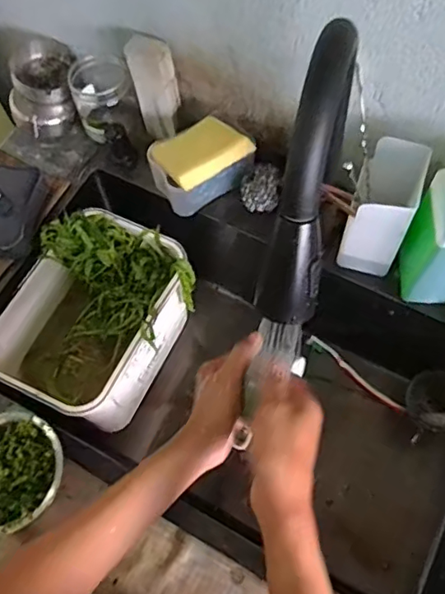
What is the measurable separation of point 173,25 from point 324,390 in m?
0.632

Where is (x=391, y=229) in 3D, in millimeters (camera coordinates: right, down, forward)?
(194, -77, 621)

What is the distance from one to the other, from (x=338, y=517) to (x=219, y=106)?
628 millimetres

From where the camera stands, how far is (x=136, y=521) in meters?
0.503

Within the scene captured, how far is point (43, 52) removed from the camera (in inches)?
32.31

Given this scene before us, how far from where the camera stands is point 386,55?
0.566m

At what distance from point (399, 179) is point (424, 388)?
37.2 centimetres

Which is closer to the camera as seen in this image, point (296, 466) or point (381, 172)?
point (296, 466)

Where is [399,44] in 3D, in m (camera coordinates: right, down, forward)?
(0.179, -0.256, 0.546)

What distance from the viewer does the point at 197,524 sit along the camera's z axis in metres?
0.616

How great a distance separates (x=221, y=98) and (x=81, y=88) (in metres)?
0.234

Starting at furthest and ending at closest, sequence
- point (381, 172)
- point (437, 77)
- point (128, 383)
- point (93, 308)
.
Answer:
point (93, 308), point (128, 383), point (381, 172), point (437, 77)

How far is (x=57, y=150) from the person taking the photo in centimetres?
85.6

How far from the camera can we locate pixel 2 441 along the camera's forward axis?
2.062 ft

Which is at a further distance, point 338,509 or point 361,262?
point 338,509

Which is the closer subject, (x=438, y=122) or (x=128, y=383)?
(x=438, y=122)

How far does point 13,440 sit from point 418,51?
604 millimetres

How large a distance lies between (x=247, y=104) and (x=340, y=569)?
0.681 meters

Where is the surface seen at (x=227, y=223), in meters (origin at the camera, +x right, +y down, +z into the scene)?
(0.007, -0.111, 0.816)

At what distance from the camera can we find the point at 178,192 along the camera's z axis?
2.388 feet

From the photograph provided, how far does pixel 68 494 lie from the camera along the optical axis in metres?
0.626

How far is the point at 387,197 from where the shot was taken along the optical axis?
66.7 cm

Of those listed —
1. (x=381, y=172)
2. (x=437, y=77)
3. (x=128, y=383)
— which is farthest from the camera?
(x=128, y=383)
